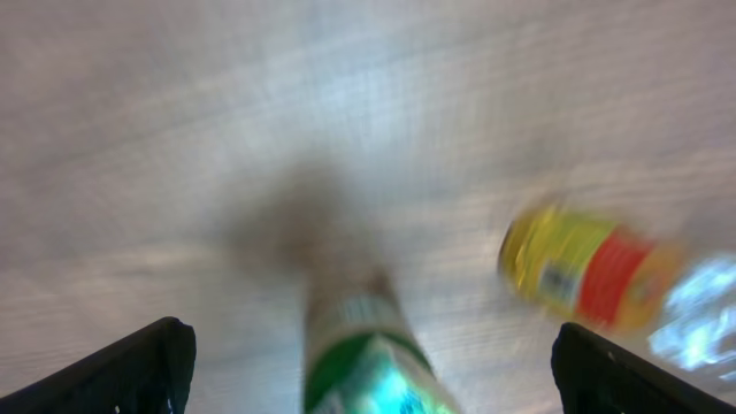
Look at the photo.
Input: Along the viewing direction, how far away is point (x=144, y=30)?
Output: 20.8 cm.
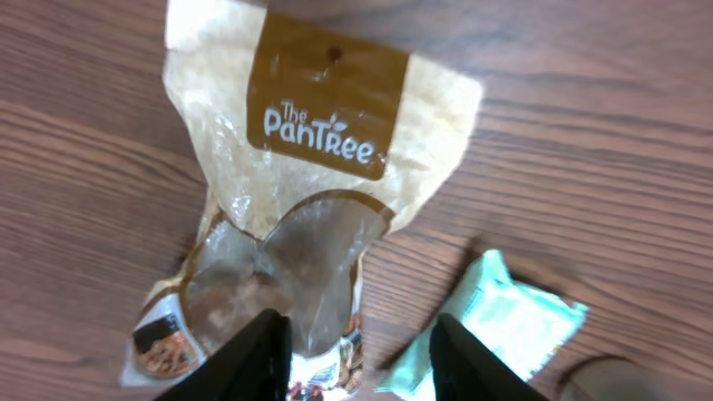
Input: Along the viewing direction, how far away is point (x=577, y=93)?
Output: 20.4 cm.
